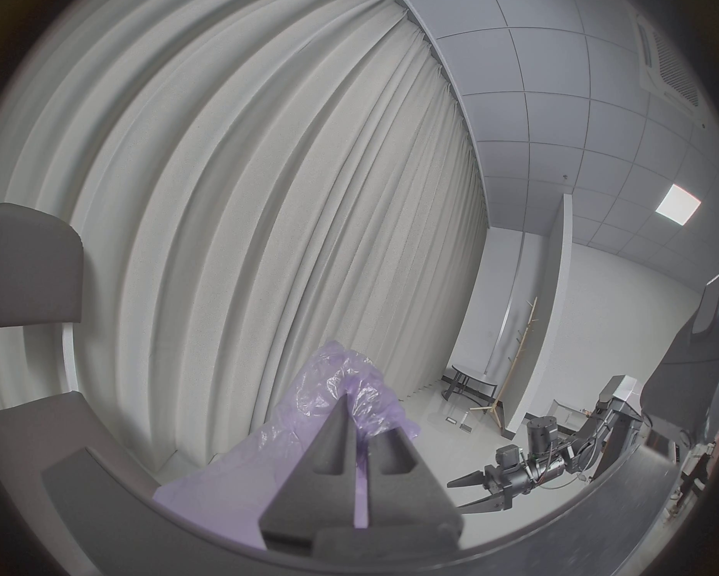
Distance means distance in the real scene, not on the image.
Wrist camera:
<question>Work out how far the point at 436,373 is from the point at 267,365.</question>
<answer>2.70m</answer>
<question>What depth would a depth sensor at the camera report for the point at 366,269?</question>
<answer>1.05m</answer>
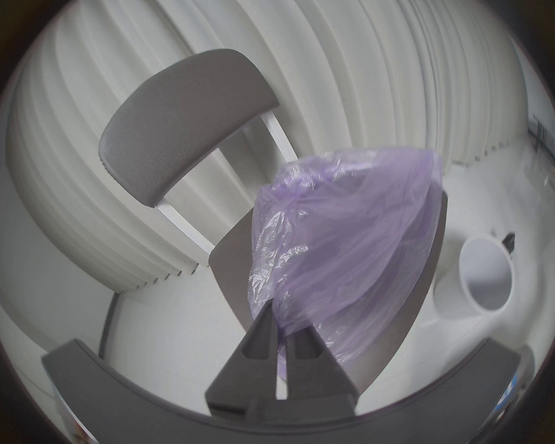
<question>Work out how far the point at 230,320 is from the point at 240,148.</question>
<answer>0.78m</answer>
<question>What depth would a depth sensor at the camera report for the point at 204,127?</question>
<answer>0.25m</answer>
